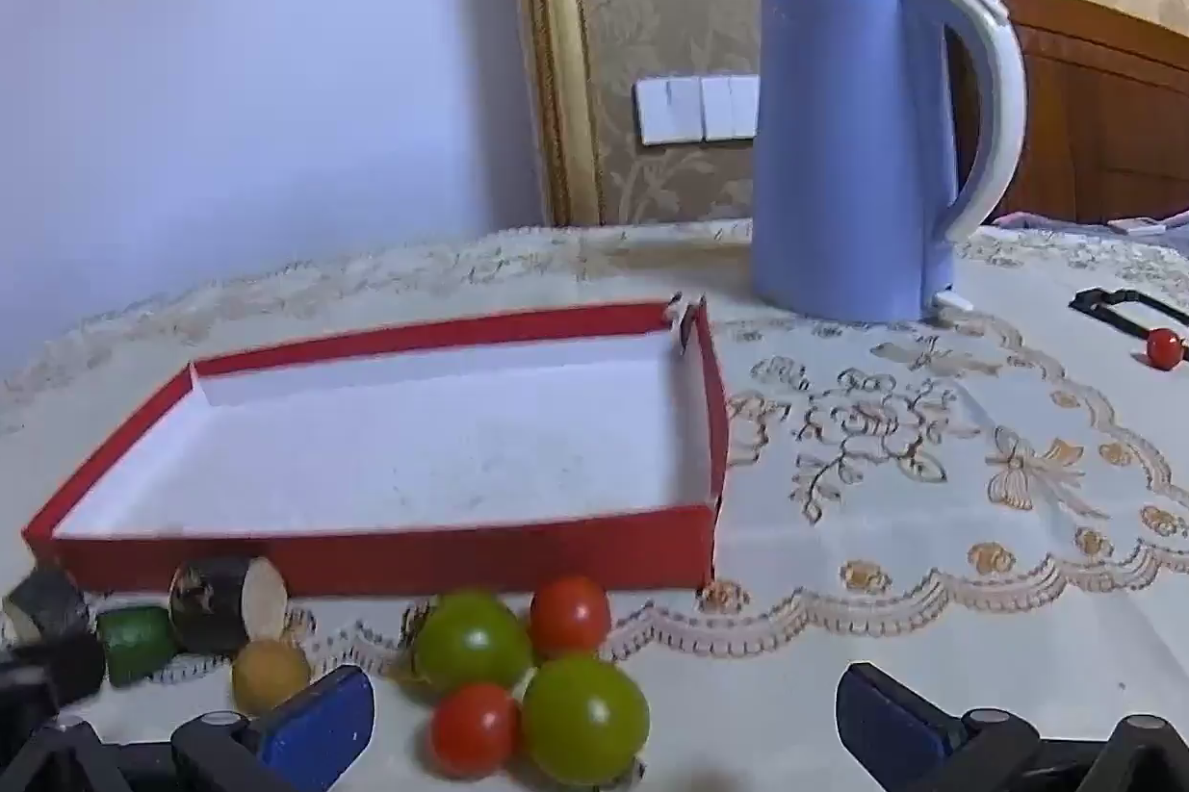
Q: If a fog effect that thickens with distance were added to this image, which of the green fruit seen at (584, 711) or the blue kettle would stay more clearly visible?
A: The green fruit
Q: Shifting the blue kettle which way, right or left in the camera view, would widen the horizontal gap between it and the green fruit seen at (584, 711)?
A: Right
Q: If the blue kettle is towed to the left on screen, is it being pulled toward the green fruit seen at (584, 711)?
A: Yes
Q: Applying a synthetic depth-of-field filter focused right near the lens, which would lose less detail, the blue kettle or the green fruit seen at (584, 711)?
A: The green fruit
